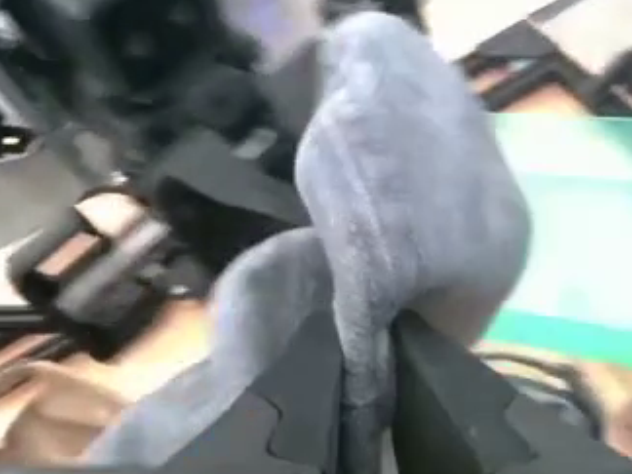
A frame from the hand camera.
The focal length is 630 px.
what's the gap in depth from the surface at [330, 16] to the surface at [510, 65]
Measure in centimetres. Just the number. 39.1
